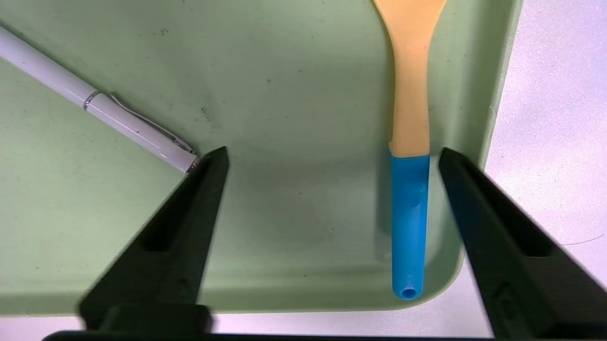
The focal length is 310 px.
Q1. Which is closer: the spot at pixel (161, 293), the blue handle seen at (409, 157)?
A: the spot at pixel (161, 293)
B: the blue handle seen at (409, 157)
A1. A

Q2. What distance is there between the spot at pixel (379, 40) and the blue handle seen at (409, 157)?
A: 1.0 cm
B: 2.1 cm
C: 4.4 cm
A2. C

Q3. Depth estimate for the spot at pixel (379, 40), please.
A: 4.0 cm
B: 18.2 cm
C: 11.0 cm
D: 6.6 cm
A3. C

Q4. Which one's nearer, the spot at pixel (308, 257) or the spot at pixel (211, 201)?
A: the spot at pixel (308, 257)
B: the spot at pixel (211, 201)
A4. B

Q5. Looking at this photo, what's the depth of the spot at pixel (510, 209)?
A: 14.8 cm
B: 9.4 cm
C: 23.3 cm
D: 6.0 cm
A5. B

